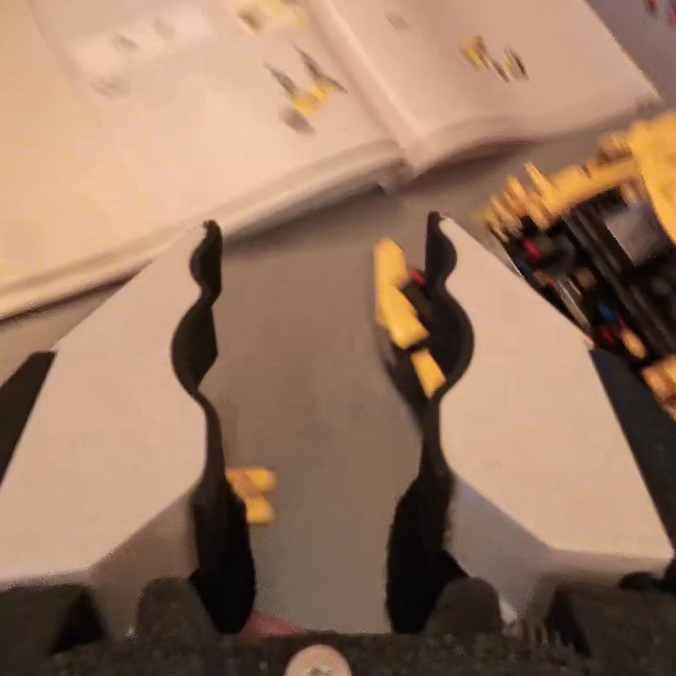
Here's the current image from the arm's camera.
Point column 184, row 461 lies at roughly 7.6 centimetres from the camera.
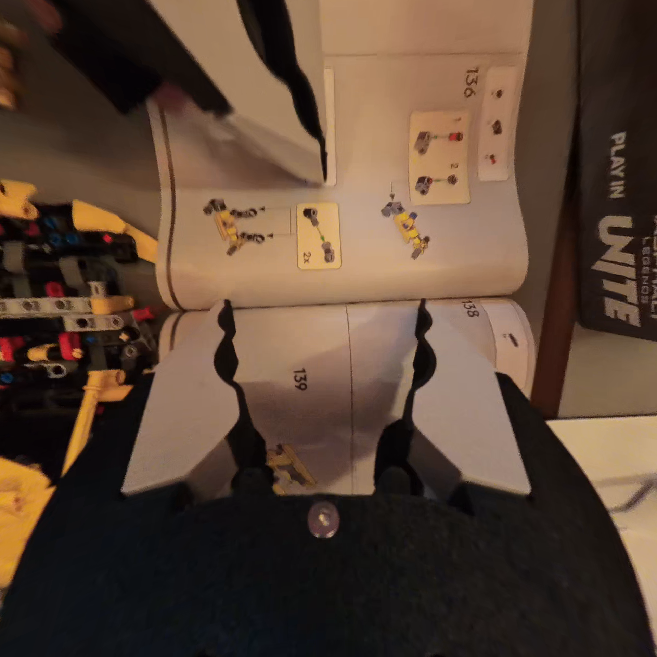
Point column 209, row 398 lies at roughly 7.8 centimetres from the camera.
